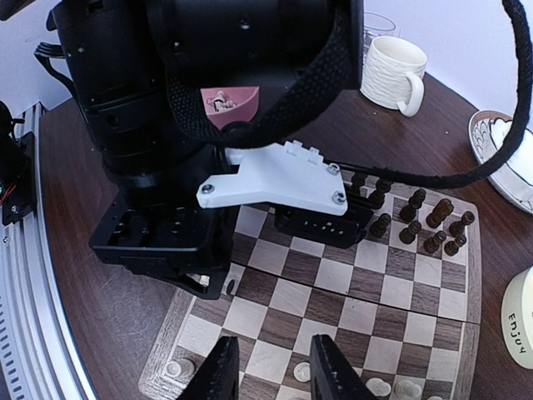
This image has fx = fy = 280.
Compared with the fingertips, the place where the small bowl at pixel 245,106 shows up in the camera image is higher.
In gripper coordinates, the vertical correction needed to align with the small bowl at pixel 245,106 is 2.1 inches up.
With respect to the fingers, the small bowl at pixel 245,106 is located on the left.
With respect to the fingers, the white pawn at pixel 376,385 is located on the right.
